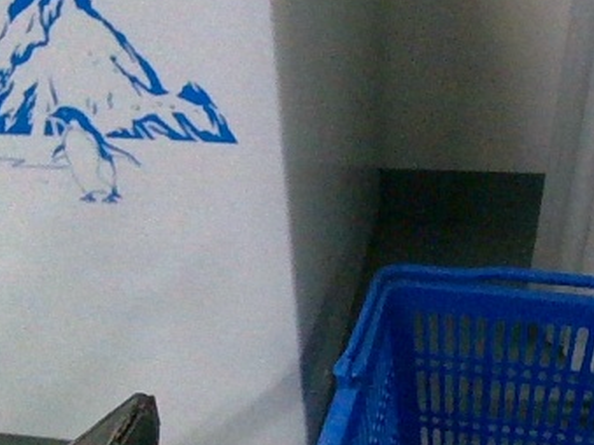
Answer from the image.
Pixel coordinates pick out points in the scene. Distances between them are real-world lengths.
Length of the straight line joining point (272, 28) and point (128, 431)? 42.6 cm
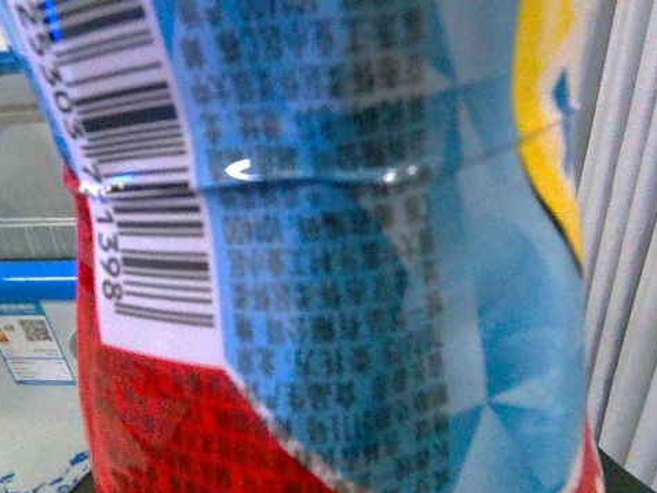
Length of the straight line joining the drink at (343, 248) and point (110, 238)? 2.7 cm
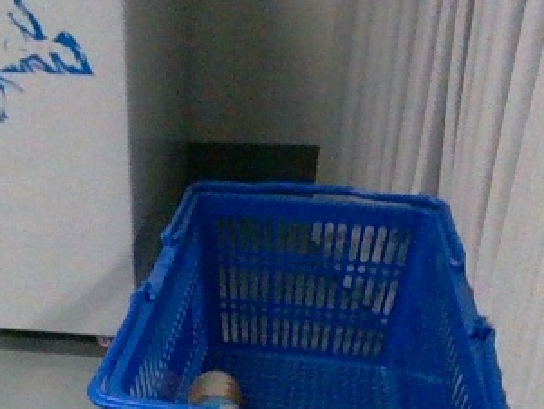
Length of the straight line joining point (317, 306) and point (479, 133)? 33.6 cm
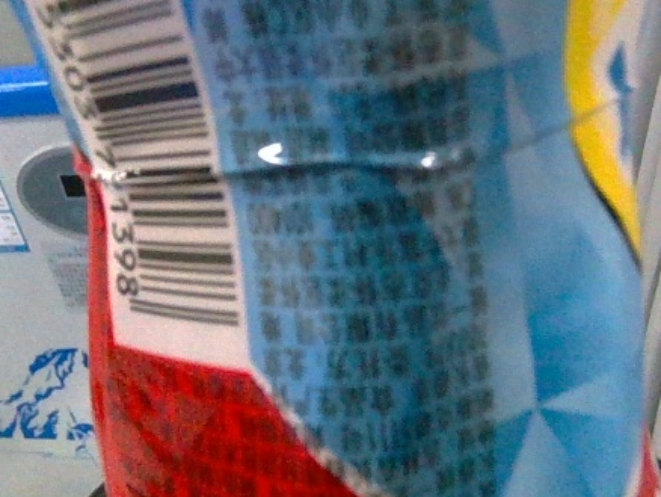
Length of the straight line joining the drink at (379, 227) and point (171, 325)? 2.4 cm
